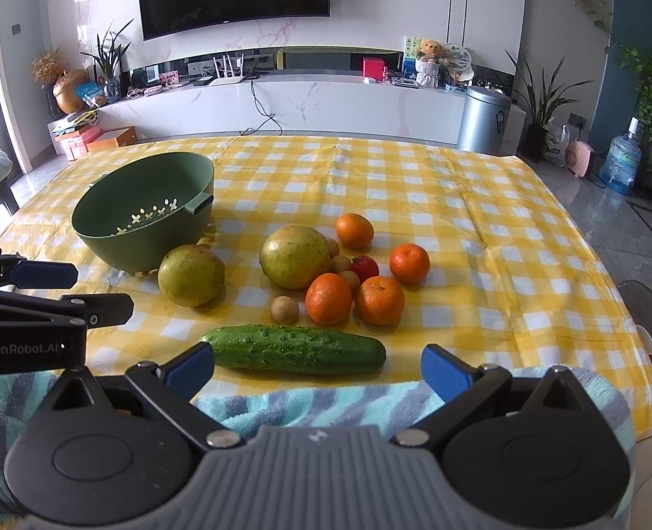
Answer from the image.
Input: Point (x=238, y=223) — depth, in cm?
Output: ~41.6 cm
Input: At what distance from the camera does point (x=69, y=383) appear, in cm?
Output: ~6.3 cm
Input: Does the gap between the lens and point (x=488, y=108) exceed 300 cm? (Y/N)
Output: N
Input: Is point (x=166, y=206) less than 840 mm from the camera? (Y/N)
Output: Y
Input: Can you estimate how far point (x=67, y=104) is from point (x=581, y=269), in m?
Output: ~2.799 m
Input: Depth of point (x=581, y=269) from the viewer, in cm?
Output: ~36.0 cm
